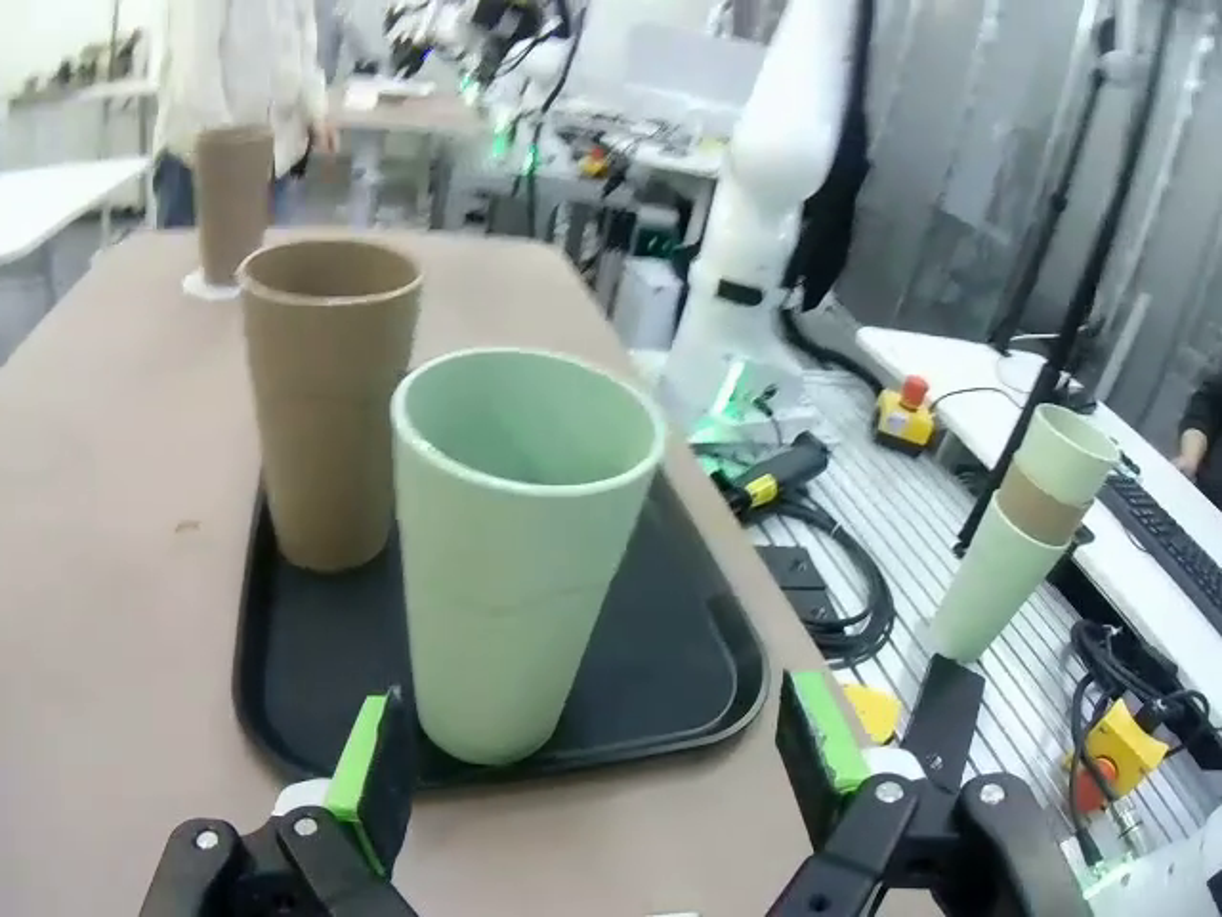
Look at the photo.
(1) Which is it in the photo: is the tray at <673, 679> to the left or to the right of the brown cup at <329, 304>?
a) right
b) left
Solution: a)
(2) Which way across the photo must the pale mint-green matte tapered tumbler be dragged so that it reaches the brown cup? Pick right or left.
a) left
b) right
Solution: a)
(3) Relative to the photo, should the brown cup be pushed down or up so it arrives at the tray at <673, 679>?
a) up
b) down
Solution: b)
